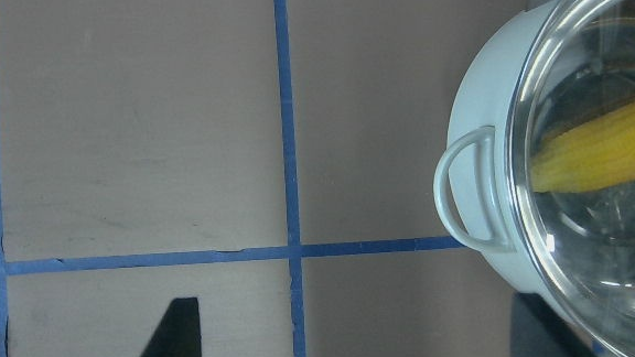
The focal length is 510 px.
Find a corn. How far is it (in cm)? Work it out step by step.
Location: (611, 150)
Edge pixels: (590, 120), (610, 185)
Span in the image = sqrt((610 - 590)**2 + (185 - 120)**2) = 68 px
Physical span ~ 4.4 cm
Depth = focal length * physical span / span in the image = 510 * 4.4 / 68 = 33.0 cm
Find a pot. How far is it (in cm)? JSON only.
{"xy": [577, 56], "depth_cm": 35.8}
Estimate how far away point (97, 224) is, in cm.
41.2
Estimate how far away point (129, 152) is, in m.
0.41
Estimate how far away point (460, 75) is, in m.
0.41
